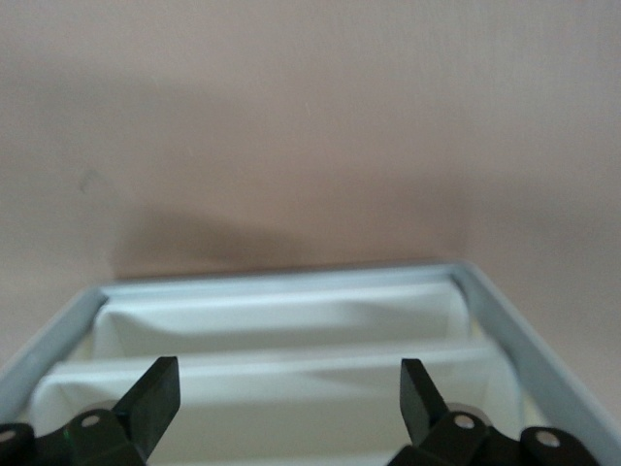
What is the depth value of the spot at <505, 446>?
about 10.1 cm

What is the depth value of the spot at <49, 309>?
about 29.5 cm

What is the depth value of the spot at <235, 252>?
about 27.6 cm

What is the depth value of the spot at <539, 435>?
about 9.6 cm

